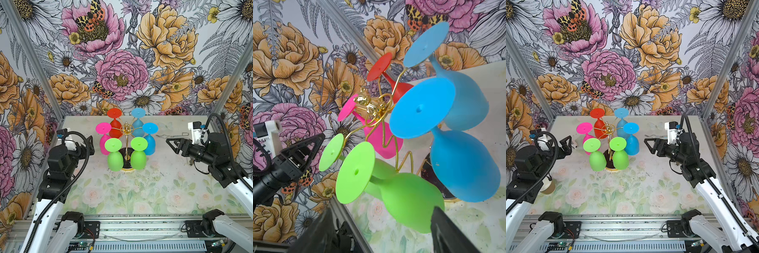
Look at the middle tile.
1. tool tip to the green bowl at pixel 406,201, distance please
0.125 m
